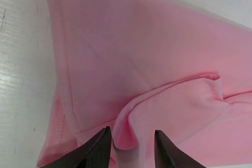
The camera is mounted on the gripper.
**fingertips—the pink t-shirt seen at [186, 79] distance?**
approximately 9.8 centimeters

